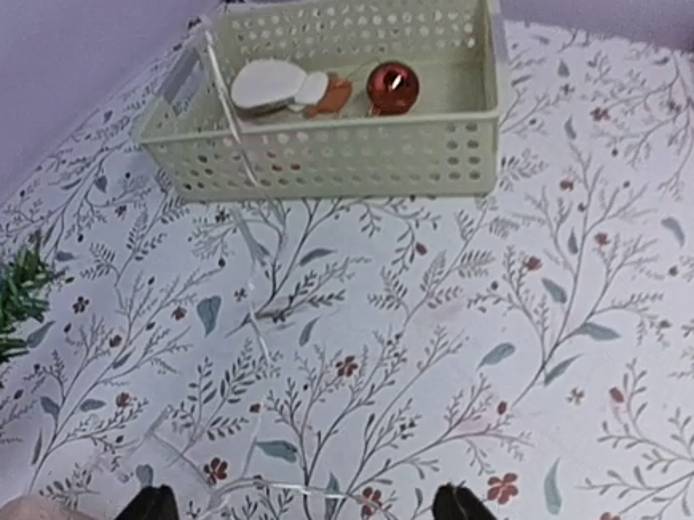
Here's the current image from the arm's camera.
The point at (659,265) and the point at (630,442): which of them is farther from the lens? point at (659,265)
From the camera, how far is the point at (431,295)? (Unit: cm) 35.9
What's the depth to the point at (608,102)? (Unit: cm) 44.3
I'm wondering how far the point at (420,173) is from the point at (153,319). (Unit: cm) 22.7
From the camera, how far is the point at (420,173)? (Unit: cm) 39.2
